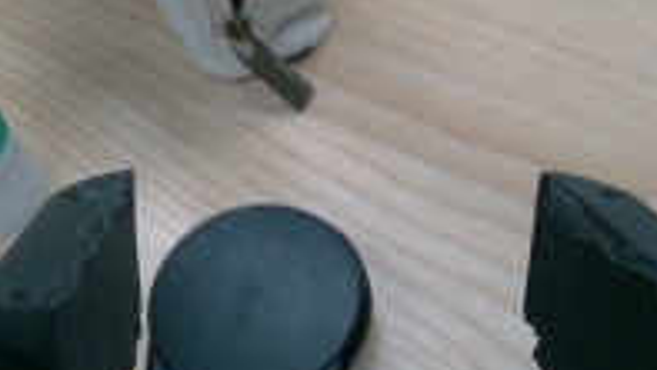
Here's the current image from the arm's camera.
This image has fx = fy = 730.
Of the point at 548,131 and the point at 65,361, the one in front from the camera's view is the point at 65,361.
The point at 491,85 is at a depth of 20.9 centimeters.
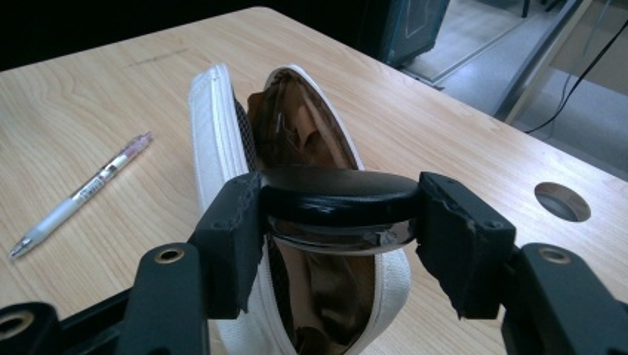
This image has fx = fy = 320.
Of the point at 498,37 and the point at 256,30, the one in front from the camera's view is the point at 256,30.
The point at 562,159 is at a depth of 35.4 centimeters.
